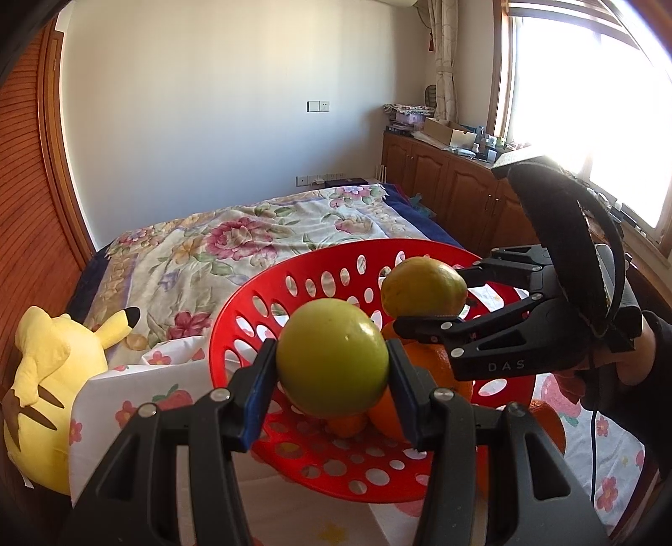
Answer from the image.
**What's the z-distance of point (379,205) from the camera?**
1.196 metres

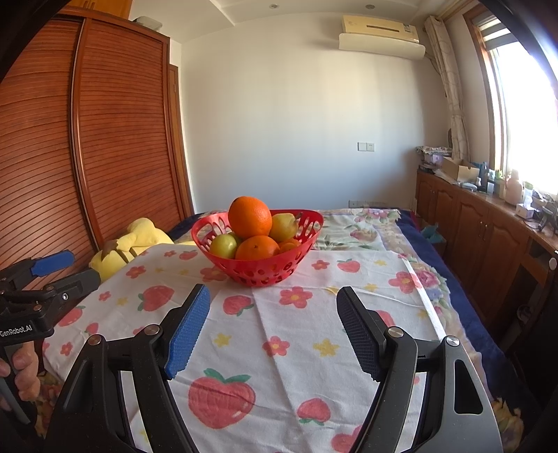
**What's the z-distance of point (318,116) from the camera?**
1.845 metres

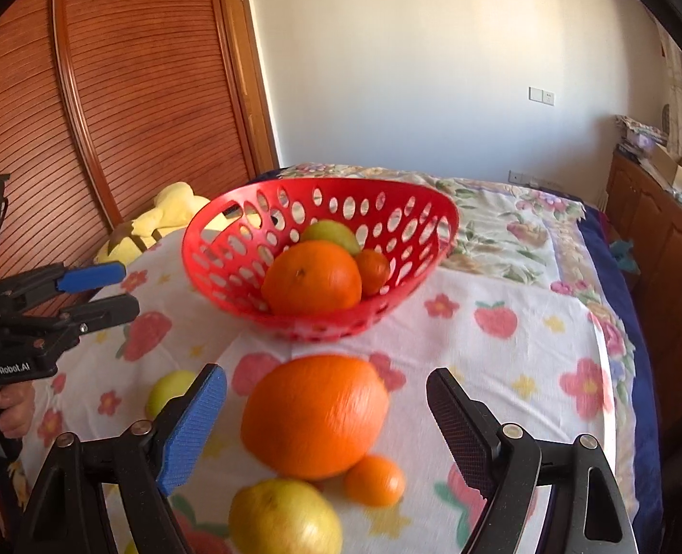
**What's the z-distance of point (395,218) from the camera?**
0.326 metres

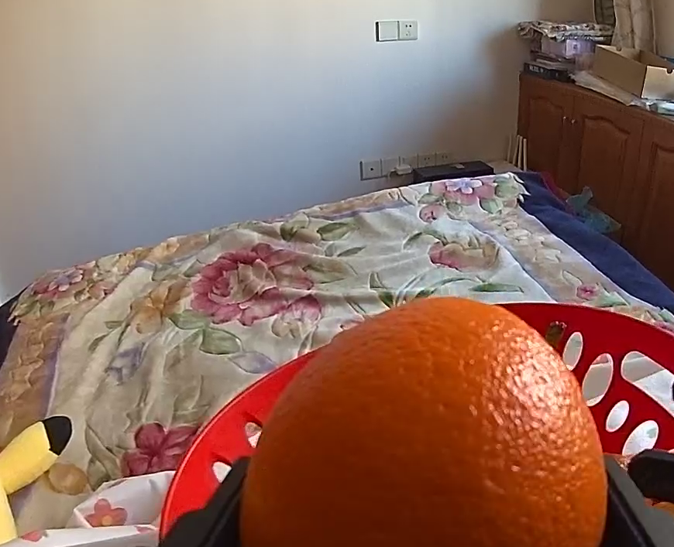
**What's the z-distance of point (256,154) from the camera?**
1.897 metres

